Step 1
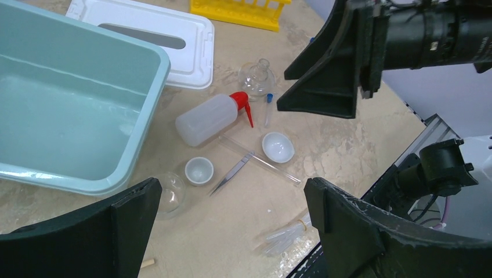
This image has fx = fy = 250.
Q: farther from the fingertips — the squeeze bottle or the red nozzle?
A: The red nozzle.
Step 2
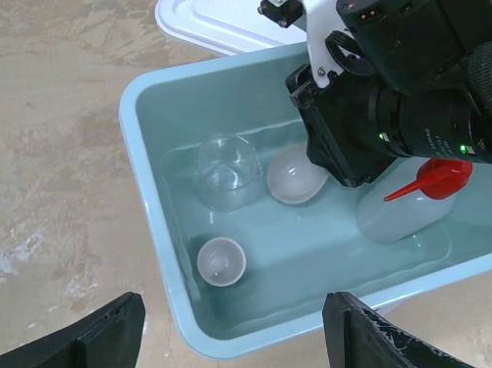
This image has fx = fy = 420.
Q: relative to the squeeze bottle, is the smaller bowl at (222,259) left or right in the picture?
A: Left.
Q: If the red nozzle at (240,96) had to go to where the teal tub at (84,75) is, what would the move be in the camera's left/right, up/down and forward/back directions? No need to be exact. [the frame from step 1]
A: 0.24 m to the left, 0.02 m up, 0.09 m back.
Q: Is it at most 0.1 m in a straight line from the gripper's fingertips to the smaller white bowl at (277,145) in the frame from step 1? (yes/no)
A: No.
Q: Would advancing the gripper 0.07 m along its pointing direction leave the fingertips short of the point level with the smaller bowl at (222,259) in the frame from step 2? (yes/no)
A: Yes.
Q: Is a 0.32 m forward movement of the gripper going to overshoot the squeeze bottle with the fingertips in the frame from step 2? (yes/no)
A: Yes.
